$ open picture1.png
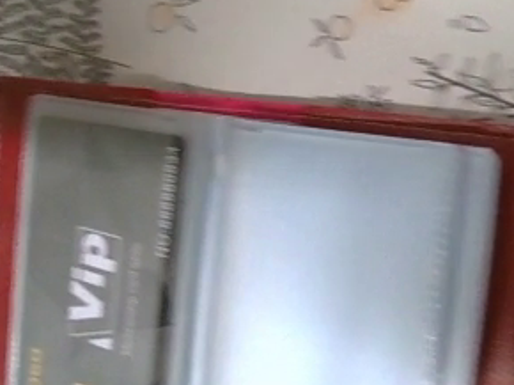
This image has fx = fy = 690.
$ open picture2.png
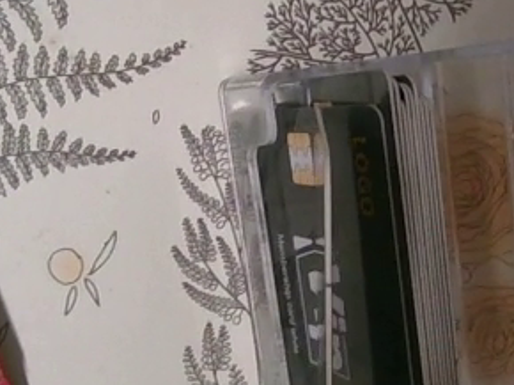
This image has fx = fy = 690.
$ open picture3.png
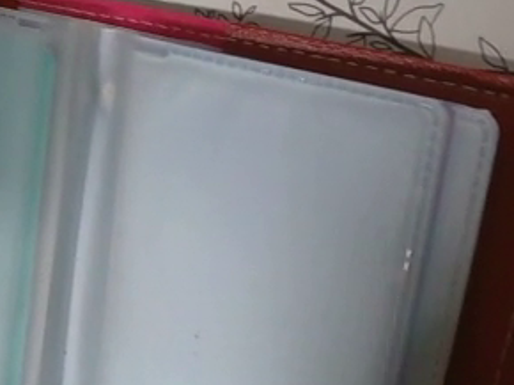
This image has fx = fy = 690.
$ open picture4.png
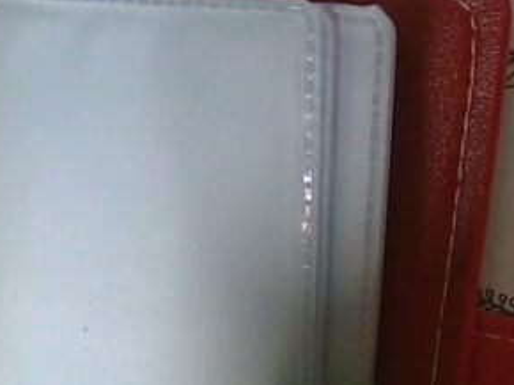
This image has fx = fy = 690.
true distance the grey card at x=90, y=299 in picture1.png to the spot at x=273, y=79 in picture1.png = 7.6 cm
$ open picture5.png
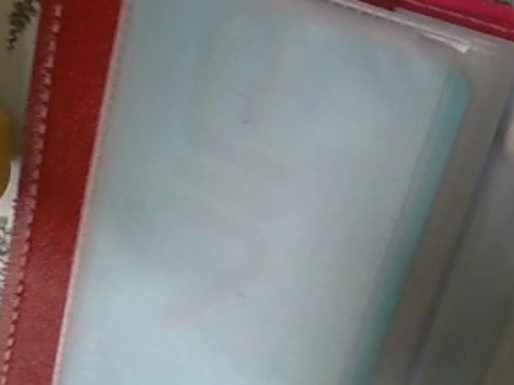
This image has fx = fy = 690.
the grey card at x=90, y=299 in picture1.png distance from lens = 18.7 cm
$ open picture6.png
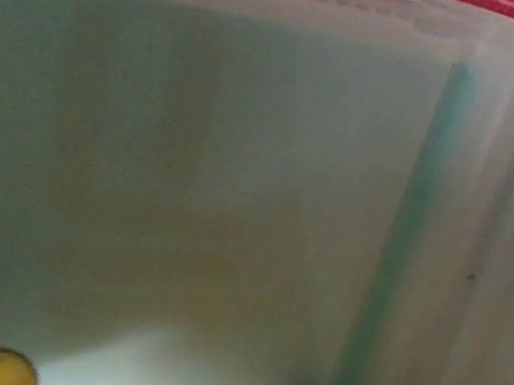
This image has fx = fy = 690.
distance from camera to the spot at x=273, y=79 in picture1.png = 16.5 cm
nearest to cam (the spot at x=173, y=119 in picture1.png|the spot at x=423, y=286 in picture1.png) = the spot at x=423, y=286 in picture1.png
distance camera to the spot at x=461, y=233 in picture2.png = 18.2 cm
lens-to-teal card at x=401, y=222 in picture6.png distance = 7.7 cm
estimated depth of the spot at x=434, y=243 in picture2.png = 12.3 cm
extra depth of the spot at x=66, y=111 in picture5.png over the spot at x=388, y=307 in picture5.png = 2.4 cm
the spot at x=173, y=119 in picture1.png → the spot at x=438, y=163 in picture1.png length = 6.8 cm
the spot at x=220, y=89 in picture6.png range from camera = 7.1 cm
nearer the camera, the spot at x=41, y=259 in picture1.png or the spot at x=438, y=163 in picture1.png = the spot at x=438, y=163 in picture1.png
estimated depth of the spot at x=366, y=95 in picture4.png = 8.4 cm
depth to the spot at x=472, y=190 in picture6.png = 7.3 cm
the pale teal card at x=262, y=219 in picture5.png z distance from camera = 10.8 cm
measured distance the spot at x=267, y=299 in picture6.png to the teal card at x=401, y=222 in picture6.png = 1.8 cm
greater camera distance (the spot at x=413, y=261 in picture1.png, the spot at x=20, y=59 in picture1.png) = the spot at x=20, y=59 in picture1.png
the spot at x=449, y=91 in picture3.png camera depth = 10.0 cm
